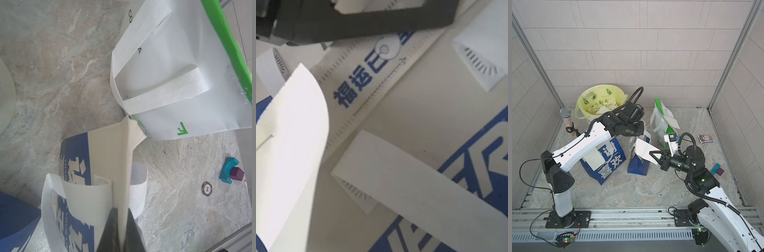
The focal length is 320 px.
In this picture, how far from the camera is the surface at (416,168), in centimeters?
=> 18 cm
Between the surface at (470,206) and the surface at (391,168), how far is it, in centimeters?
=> 5 cm
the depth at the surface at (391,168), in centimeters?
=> 17 cm
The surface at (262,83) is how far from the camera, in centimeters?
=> 31 cm
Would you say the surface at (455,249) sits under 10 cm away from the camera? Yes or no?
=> no
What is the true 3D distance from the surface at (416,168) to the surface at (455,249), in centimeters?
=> 5 cm
